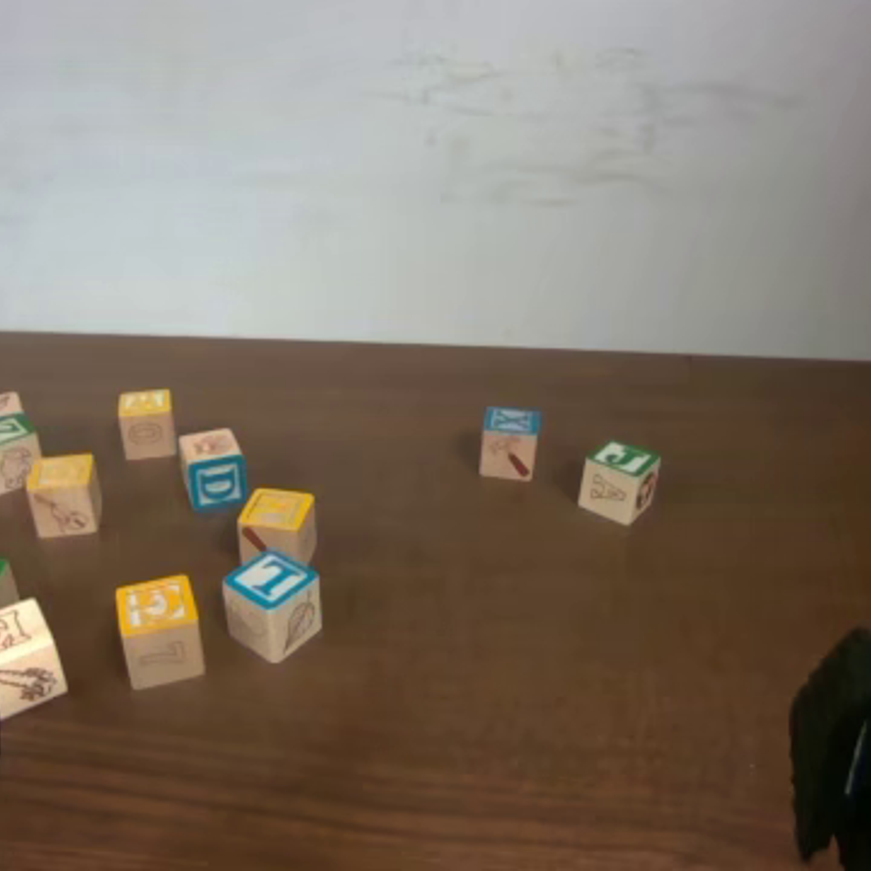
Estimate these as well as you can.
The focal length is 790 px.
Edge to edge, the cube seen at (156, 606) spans 0.030 metres.
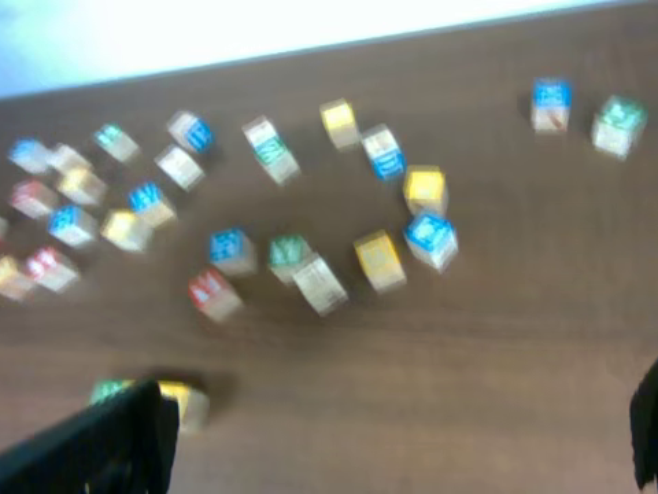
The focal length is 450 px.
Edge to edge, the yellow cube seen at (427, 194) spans 0.037 metres.
